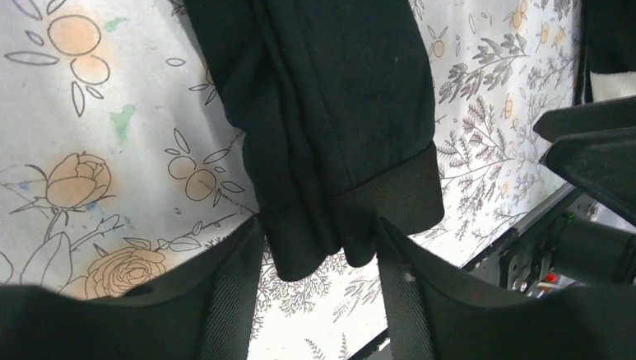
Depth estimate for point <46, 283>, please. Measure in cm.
11.4 cm
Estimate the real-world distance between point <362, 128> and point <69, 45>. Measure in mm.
95 mm
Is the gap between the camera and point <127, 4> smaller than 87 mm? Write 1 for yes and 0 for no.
0
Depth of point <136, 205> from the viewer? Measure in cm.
12.5 cm
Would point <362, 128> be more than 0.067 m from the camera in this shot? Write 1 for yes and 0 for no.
1
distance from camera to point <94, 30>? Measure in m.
0.106 m
